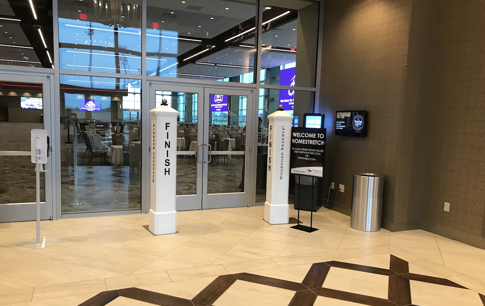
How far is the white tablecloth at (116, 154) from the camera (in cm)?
551.2
